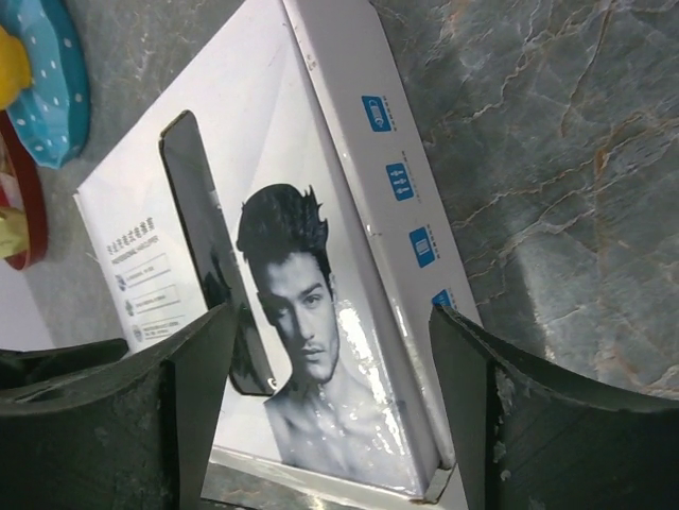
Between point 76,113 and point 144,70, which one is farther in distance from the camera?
point 76,113

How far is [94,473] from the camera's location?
64mm

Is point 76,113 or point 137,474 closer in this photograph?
point 137,474

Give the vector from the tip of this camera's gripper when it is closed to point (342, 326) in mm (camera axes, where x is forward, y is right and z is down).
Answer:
(22, 4, 8)

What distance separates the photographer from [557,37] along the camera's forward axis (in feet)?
0.503

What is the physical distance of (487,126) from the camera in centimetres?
17.8

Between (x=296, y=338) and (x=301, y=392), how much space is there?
0.028m

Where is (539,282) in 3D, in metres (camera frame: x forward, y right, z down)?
(0.182, 0.089, 0.011)

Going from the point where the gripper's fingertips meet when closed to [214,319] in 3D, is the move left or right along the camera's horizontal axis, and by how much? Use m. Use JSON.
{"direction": "left", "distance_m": 0.036}

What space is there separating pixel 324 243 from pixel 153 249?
14.9cm

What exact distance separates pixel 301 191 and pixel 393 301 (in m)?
0.057

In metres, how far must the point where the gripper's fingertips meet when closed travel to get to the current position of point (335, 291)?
0.021

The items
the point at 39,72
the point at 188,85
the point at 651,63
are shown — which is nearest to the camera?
the point at 651,63

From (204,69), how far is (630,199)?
0.615 feet

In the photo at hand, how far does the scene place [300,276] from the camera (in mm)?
180

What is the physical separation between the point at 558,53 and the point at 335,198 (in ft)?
0.328

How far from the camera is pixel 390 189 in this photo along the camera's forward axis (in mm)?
168

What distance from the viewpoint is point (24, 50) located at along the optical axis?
17.44 inches

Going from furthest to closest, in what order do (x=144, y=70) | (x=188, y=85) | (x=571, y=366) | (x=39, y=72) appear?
(x=39, y=72), (x=144, y=70), (x=188, y=85), (x=571, y=366)

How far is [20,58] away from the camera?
438 millimetres

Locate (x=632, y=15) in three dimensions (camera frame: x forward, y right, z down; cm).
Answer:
(13.9, 10.0, -8.1)

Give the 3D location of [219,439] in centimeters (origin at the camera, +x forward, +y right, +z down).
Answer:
(26.3, -7.6, 11.7)

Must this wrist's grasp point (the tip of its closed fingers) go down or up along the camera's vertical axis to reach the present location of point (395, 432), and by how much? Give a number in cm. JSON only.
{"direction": "down", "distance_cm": 5.0}

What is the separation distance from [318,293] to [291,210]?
0.037 meters

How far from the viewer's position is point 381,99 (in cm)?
17.7

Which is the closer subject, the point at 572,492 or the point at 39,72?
the point at 572,492

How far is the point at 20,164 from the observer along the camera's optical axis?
54.0 centimetres
